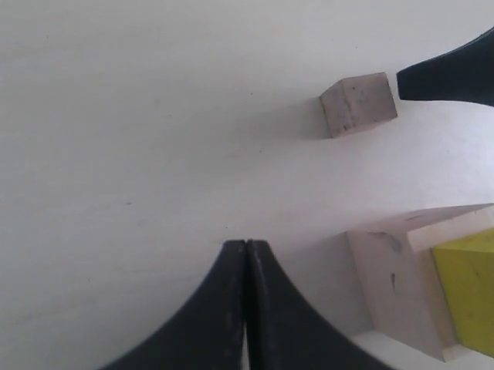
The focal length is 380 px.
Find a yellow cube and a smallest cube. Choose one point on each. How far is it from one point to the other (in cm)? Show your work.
Yellow cube: at (464, 260), depth ≈ 21.6 cm
Smallest cube: at (357, 103), depth ≈ 29.3 cm
Difference in the image plane ≈ 10.8 cm
Depth difference = 29.3 - 21.6 = 7.7 cm
Distance = √(difference in the image plane² + depth difference²) = √(10.8² + 7.7²) = 13.3 cm
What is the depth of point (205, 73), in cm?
31.2
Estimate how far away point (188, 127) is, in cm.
30.1
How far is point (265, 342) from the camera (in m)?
0.068
